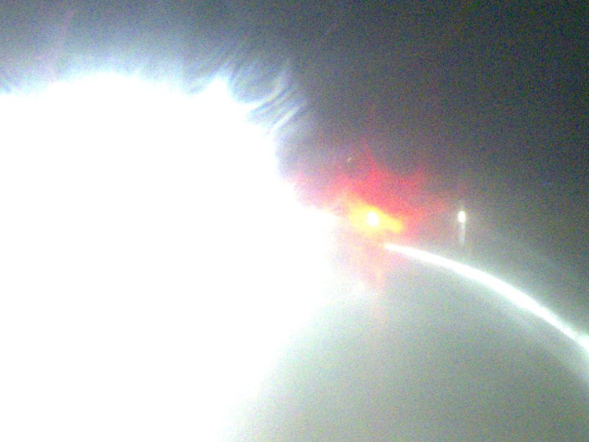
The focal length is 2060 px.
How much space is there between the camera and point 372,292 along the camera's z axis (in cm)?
2509

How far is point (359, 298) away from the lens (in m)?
25.1

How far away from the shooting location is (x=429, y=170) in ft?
82.7

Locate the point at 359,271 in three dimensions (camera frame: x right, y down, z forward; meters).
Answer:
(0.80, 0.62, 25.06)

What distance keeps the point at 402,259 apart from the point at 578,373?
911 centimetres

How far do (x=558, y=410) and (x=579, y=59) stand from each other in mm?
36745

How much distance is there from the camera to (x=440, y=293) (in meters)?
25.0

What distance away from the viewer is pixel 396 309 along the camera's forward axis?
986 inches

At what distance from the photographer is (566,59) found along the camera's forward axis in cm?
4991

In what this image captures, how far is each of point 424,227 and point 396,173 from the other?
74 cm

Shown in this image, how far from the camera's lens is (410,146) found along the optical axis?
2500 centimetres

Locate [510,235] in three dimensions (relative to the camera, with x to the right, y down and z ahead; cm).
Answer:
(413, 27, 3925)

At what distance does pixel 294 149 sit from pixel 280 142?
20 centimetres

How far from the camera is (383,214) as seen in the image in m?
25.0

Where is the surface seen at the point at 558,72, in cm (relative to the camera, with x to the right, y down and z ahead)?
(643, -358, 4998)

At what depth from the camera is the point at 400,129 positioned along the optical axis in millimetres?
24831

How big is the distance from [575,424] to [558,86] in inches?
1477
